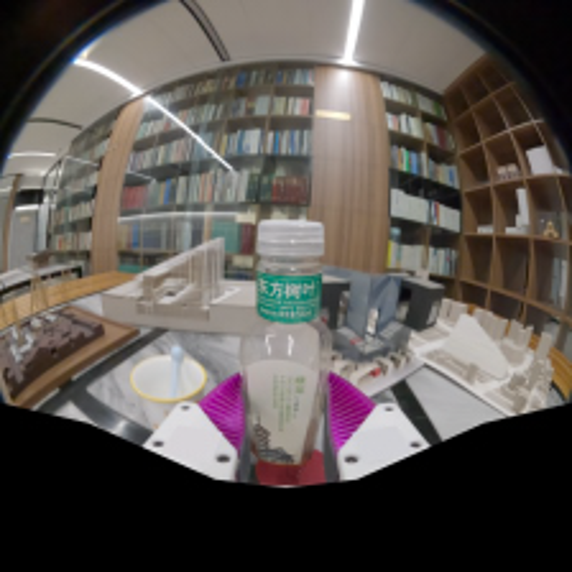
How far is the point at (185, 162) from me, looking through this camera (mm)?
The depth is 1919 millimetres.

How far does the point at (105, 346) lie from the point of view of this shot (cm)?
Approximately 35.8 centimetres.

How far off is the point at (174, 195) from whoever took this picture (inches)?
Estimated at 78.5 inches.

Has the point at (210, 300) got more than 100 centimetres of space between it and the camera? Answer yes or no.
No.

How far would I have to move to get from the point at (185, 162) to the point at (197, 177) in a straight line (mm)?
280 millimetres or so.

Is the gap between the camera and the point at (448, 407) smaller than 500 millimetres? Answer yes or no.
Yes.

